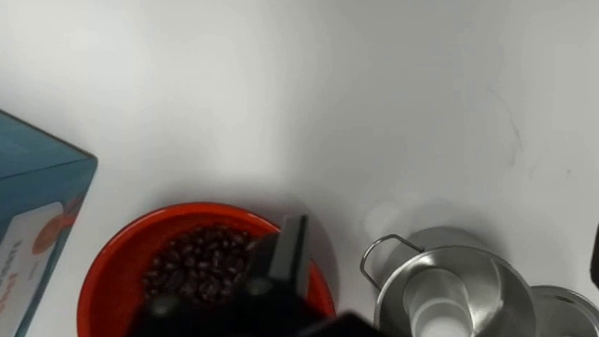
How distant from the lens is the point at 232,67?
0.37 m

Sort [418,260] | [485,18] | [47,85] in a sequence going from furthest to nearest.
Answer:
[47,85], [418,260], [485,18]

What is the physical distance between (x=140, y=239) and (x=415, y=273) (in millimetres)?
186

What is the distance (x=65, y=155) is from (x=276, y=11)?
0.563 ft

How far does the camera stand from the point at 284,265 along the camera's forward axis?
12.7 cm

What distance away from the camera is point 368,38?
0.35m

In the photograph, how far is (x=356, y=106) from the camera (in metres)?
0.36

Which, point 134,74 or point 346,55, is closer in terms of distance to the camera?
point 346,55

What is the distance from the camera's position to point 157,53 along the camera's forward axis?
374 mm

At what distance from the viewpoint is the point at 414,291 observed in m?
0.37

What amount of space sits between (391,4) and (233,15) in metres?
0.11

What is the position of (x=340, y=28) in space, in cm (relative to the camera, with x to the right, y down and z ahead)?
(2.8, -9.5, 35.3)

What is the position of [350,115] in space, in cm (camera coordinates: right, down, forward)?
(3.5, -3.6, 35.9)

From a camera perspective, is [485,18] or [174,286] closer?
[485,18]

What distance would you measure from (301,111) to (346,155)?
0.144ft

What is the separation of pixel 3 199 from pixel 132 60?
12.7 centimetres

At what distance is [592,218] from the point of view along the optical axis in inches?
13.56

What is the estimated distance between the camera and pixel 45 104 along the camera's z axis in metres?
0.39

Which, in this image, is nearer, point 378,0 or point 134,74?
point 378,0

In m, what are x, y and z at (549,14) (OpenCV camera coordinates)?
(0.165, -0.102, 0.332)

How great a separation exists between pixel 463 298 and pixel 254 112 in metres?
0.20

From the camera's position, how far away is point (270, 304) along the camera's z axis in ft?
0.36

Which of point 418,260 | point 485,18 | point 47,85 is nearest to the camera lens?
point 485,18
